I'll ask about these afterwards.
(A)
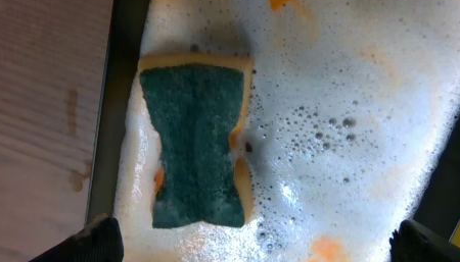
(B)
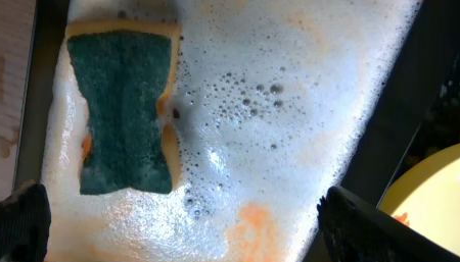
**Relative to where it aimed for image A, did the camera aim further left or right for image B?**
right

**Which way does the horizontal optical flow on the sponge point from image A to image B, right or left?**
left

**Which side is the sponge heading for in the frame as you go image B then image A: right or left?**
right

